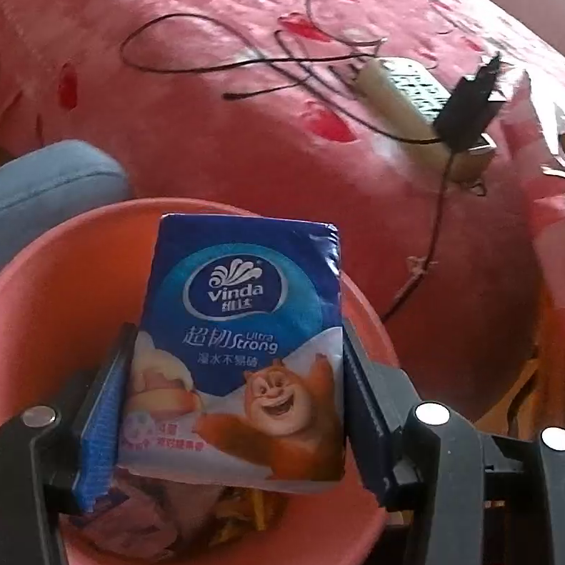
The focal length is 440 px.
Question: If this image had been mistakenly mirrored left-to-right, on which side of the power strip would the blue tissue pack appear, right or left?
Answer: right

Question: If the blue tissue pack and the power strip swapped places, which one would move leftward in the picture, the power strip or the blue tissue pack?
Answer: the power strip

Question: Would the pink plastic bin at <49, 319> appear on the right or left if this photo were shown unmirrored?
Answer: left

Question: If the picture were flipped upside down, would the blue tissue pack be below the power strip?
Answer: no

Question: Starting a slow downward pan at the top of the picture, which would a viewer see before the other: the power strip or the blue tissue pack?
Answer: the power strip

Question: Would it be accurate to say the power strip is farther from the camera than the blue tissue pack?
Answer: yes

